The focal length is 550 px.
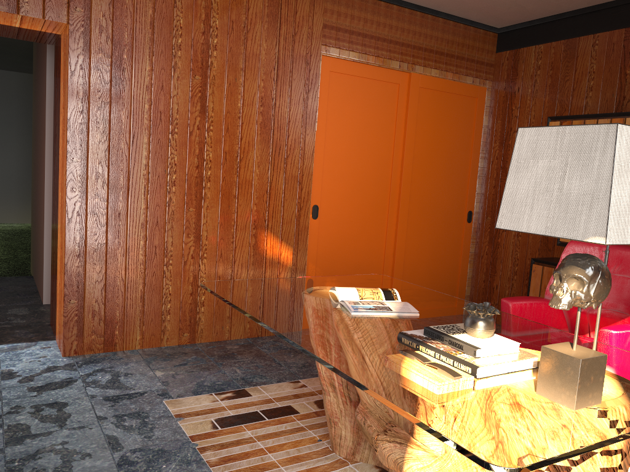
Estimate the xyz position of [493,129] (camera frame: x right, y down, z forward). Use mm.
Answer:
(1576, -939, 4827)

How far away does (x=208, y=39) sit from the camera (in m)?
3.49

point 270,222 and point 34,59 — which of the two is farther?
point 34,59

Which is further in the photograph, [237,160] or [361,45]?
[361,45]

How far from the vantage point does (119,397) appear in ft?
9.17

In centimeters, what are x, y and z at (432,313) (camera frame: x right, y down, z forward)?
(51, 34, 240)

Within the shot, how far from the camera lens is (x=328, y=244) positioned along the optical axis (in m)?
4.24

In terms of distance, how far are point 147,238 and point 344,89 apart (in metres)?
1.83

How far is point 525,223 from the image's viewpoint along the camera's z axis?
4.63 ft

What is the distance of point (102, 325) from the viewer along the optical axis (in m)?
3.40

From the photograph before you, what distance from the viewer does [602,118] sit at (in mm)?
3669

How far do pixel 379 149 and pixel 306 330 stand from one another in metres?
2.65

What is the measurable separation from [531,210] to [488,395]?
20.4 inches

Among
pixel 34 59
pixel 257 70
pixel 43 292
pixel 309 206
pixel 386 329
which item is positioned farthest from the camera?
pixel 34 59

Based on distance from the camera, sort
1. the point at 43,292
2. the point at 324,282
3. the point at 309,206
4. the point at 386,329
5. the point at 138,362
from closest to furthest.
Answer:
the point at 386,329, the point at 324,282, the point at 138,362, the point at 309,206, the point at 43,292

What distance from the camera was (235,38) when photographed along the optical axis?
11.8 ft

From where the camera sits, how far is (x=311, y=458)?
7.63 ft

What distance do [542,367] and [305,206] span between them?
2.67m

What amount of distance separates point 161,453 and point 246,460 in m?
0.36

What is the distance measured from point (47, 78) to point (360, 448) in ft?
12.0

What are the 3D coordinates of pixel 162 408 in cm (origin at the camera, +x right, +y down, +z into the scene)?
(-76, 85, 270)

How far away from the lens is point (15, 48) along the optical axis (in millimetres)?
7213

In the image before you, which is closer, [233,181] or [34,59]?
[233,181]
